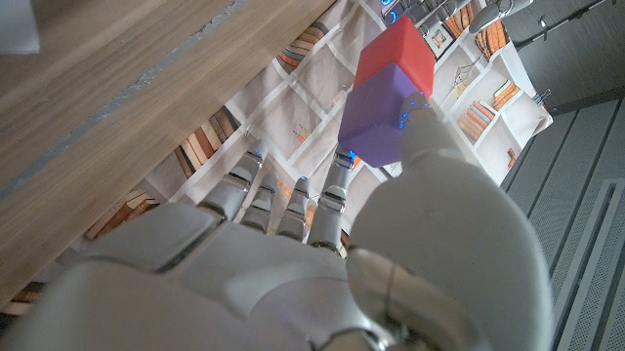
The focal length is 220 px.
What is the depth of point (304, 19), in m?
0.555
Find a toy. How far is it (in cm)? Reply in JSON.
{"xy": [388, 94], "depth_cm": 12.3}
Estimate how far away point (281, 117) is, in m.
0.594
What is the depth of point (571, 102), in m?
1.545
